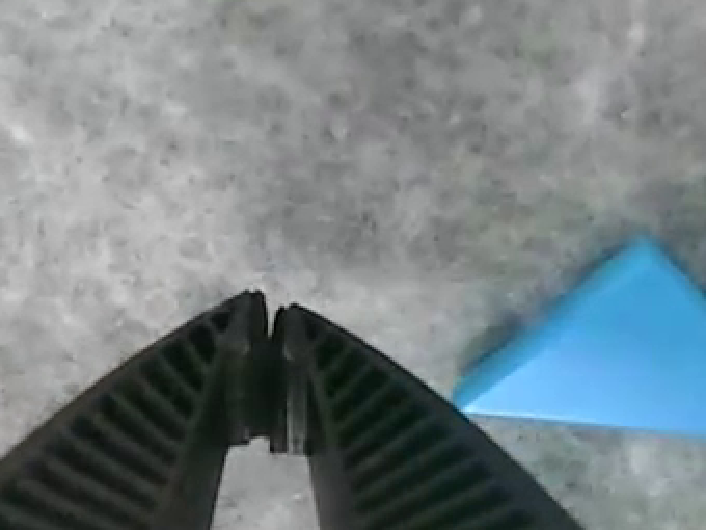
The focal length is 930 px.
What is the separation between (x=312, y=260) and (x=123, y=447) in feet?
0.15

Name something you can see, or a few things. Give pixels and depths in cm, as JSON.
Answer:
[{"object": "blue triangle", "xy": [632, 364], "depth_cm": 12.2}]

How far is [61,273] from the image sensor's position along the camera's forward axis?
0.453 ft

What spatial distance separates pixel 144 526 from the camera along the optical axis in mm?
88

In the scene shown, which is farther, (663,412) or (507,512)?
(663,412)

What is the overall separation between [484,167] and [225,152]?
0.04 m

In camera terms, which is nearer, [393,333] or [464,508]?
[464,508]

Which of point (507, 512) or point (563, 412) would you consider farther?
point (563, 412)

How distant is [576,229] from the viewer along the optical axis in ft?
0.42

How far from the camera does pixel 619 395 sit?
124 mm

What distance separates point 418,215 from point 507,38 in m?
0.03

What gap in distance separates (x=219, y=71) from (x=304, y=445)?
0.167 feet

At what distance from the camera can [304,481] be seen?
5.66 inches

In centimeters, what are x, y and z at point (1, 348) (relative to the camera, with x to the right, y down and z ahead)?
(-5.3, 1.2, 14.3)

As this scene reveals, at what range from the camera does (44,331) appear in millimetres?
141

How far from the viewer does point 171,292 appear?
137mm

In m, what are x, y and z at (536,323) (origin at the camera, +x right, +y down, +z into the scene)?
(0.025, 0.008, 0.129)

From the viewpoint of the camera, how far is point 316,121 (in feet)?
0.41
